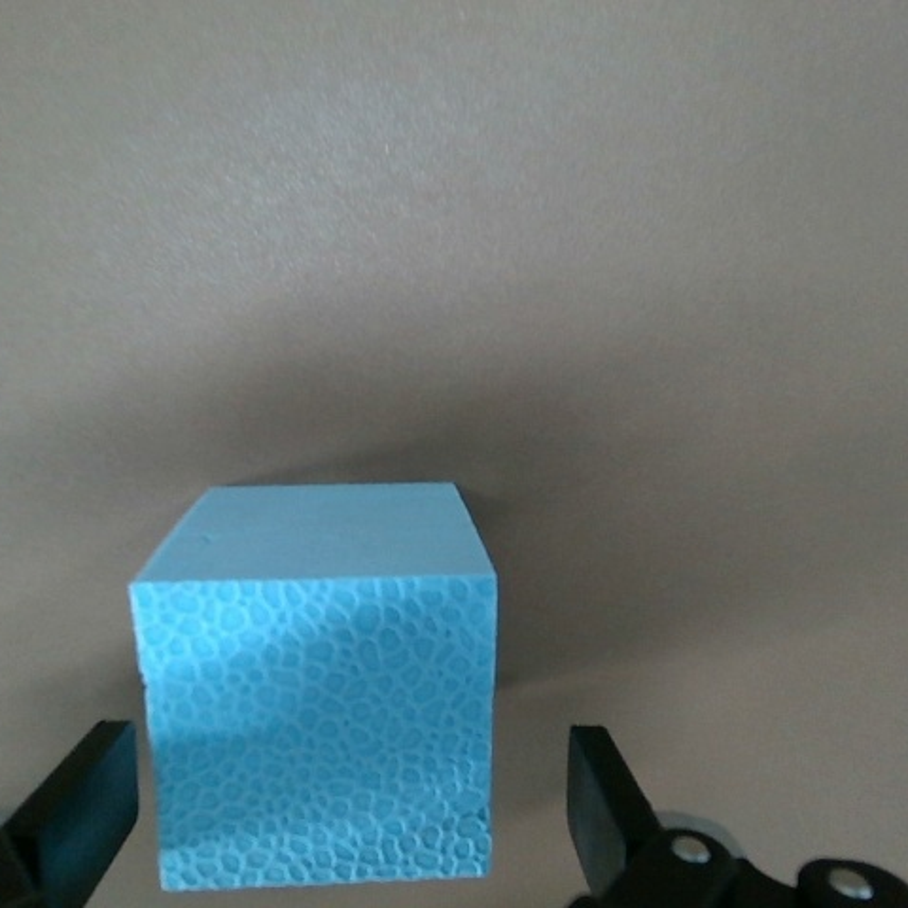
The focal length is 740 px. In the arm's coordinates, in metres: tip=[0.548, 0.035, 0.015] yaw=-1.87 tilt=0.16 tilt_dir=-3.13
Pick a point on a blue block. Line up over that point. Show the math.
Blue block: at (316, 729)
Spot straight below the gripper: (355, 739)
Error right in the picture ≈ -0.005 m
Error up in the picture ≈ 0.028 m
Picture right, in the arm's axes = (cos(yaw), sin(yaw)) = (cos(-1.87), sin(-1.87)) = (-0.295, -0.956)
Picture up, in the arm's axes = (-sin(yaw), cos(yaw)) = (0.956, -0.295)
Move = error right * picture right + error up * picture up = -0.005 * (-0.295, -0.956) + 0.028 * (0.956, -0.295) = (0.028, -0.003) m
Target = tip + move = (0.548, 0.035) + (0.028, -0.003) = (0.576, 0.032) m
Length of the move = sqrt(0.028^2 + (-0.003)^2) = 0.028 m
Lined up before moving (within 0.02 m)? 0.028 >= 0.02, so no
